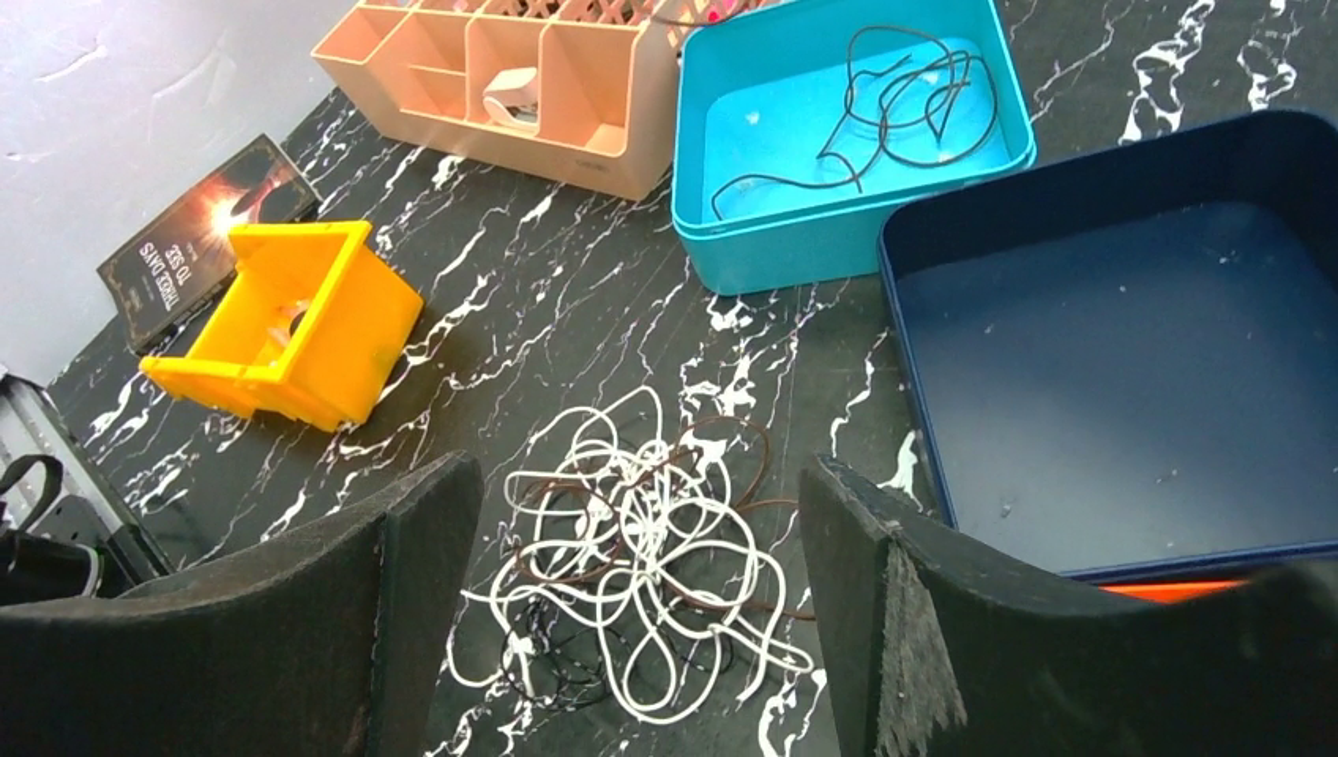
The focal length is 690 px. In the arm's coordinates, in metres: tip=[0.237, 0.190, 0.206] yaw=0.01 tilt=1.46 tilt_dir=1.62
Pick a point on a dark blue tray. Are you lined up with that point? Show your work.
Dark blue tray: at (1113, 283)
Where the gripper would land, going straight down: (800, 649)
Gap right in the picture ≈ 0.174 m
Gap up in the picture ≈ 0.152 m
Picture right, in the arm's axes = (cos(yaw), sin(yaw)) = (cos(0.01), sin(0.01)) = (1.000, 0.010)
Picture up, in the arm's axes = (-sin(yaw), cos(yaw)) = (-0.010, 1.000)
Move = gap right × picture right + gap up × picture up = 0.174 × (1.000, 0.010) + 0.152 × (-0.010, 1.000) = (0.172, 0.154) m
Target = tip + move = (0.237, 0.190) + (0.172, 0.154) = (0.409, 0.344) m
Length of the move = √(0.172² + 0.154²) = 0.231 m
Lined up (within 0.02 m)? 0.231 ≥ 0.02, so no
